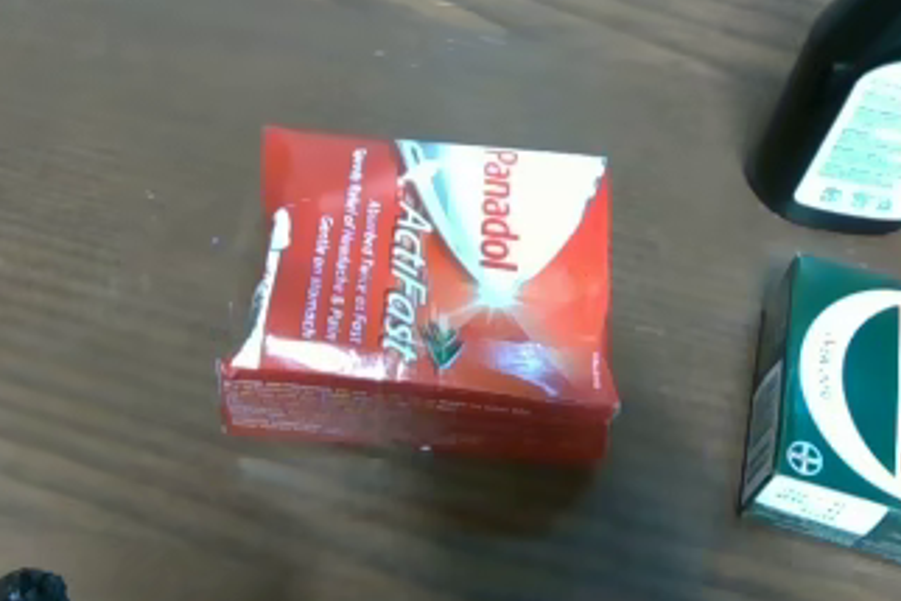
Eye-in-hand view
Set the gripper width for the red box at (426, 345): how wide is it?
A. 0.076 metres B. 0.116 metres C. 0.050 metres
A
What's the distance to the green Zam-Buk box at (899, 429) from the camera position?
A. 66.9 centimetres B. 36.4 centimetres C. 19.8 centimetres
C
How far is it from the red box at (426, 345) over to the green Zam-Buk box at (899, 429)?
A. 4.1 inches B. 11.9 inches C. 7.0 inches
A
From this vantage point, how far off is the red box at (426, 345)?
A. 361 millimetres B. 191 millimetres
B
